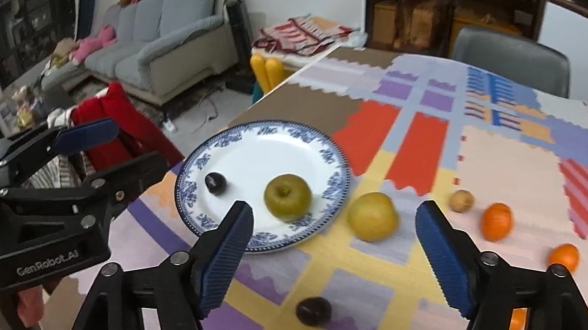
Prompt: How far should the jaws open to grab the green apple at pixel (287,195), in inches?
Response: 1.8 in.

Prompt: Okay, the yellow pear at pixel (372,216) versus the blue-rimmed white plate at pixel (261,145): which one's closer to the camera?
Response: The yellow pear.

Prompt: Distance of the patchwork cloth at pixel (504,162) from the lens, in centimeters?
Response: 33.6 cm.

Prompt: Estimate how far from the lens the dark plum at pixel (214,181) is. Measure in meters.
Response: 0.283 m.

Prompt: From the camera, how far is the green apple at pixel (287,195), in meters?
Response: 0.247 m.

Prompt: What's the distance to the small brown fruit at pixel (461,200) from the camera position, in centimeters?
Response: 26.4 cm.

